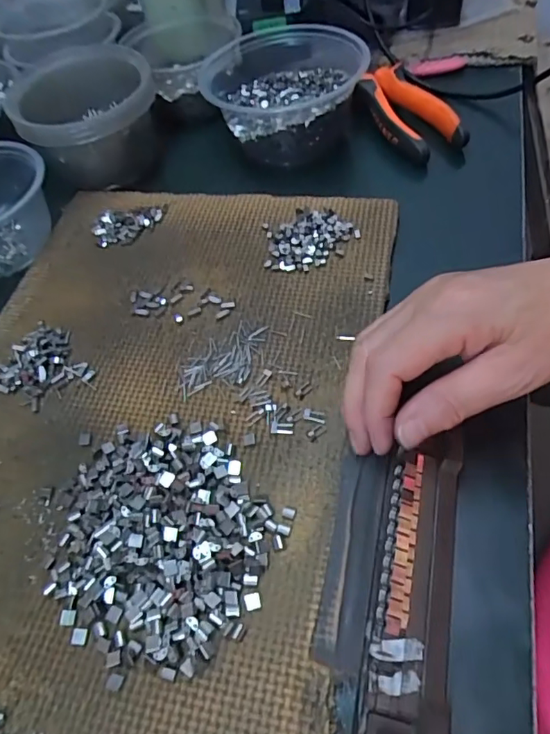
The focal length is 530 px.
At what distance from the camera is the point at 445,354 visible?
0.768 ft

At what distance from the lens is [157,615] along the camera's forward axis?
238mm

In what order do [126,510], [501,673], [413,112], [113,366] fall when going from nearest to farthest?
[501,673] < [126,510] < [113,366] < [413,112]

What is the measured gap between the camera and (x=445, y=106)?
0.44m

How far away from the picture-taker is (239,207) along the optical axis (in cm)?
40.8

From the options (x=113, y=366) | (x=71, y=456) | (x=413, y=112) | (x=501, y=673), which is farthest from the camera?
(x=413, y=112)

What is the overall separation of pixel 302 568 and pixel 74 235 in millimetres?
309

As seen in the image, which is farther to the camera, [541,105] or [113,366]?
[541,105]

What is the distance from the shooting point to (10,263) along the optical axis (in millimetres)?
408

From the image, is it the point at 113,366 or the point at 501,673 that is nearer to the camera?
the point at 501,673

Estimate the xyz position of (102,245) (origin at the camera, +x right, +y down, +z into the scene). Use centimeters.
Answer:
(-13.1, -9.3, 40.1)

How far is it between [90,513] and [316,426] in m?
0.13

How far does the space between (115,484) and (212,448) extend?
0.176ft

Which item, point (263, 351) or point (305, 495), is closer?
point (305, 495)

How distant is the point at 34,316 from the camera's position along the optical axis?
1.203 feet

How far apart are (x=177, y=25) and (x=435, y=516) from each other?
0.51 metres

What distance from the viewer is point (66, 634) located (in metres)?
0.24

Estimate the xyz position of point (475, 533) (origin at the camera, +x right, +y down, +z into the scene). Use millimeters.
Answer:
(97, 81, 255)

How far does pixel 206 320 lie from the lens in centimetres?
34.5

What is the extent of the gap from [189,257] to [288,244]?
0.238 feet

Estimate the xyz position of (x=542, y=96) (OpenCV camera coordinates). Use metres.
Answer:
(0.248, -0.250, 0.485)

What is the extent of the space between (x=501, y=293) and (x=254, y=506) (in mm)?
153

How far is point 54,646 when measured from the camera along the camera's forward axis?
0.24 meters
